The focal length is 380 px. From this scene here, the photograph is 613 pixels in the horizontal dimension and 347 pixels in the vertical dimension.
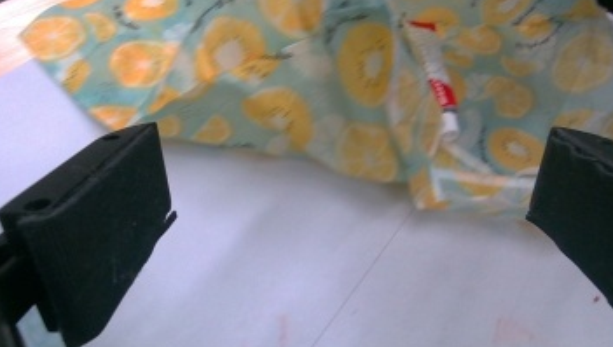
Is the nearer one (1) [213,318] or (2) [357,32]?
(2) [357,32]

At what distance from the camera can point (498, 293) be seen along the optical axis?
250 mm

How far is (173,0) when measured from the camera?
0.345 metres

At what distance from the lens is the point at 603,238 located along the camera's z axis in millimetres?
71

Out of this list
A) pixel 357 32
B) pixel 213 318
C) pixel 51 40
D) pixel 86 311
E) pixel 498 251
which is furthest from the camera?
pixel 51 40

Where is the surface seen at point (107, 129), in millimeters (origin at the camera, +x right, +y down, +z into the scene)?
(-144, -32, 281)

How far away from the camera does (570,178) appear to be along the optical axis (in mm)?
77

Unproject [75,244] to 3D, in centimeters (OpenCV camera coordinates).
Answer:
(-3.7, 1.2, 6.3)

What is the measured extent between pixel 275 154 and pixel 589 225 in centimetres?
21.6

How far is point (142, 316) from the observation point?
0.734ft

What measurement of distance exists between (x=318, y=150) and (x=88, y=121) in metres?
0.174

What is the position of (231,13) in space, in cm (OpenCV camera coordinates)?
(-4.2, -9.1, 21.6)

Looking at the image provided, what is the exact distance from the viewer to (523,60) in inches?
13.85

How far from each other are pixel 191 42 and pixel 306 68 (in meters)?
0.069

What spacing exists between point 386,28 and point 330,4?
31mm

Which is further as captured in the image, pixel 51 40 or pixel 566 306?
pixel 51 40

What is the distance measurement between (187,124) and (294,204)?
3.48 inches

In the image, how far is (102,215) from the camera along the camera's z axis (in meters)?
0.069

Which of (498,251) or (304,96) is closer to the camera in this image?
(304,96)

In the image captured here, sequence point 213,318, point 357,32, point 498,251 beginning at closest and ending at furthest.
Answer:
1. point 357,32
2. point 213,318
3. point 498,251

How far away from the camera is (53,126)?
0.918 ft

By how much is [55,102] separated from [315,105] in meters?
0.202

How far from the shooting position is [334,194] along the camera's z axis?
0.902 feet
